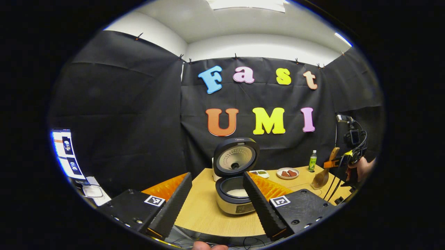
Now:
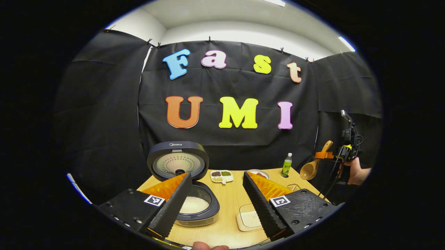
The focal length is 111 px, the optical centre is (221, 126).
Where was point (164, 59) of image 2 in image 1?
[199, 75]
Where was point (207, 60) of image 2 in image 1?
[237, 76]
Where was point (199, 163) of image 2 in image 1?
[250, 157]
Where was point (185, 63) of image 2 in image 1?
[219, 79]
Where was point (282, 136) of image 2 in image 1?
[307, 139]
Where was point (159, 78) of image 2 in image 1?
[197, 93]
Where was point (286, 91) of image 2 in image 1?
[306, 98]
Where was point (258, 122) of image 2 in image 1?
[286, 128]
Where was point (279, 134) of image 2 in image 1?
[304, 137]
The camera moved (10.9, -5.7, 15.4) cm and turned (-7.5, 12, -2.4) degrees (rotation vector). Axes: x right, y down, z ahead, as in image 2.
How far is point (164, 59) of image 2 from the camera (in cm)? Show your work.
Same point in image 1: (199, 75)
Lens distortion: too large to triangulate
Estimated depth: about 74.1 cm
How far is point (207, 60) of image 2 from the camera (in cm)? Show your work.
Same point in image 1: (237, 76)
Lens distortion: too large to triangulate
Estimated depth: about 78.9 cm
